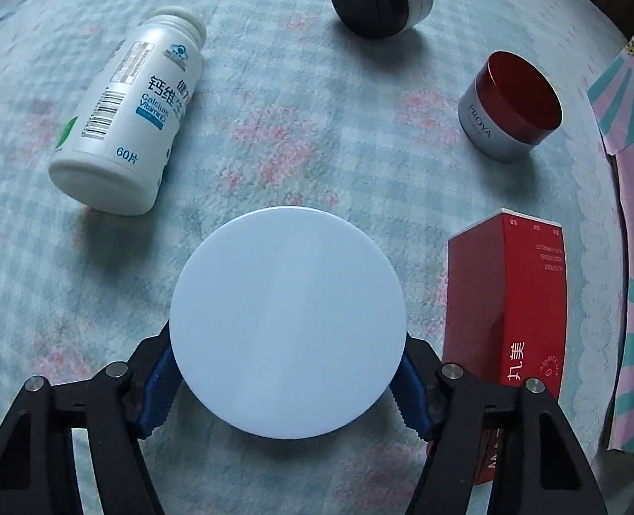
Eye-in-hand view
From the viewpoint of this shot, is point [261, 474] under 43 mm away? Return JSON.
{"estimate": false}
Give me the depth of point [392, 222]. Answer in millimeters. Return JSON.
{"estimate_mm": 122}
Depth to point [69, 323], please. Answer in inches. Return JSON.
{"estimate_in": 3.8}
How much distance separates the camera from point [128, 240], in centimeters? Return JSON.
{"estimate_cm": 10.8}
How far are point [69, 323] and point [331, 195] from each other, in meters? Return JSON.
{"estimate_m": 0.125}
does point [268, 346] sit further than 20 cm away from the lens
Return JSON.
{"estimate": false}
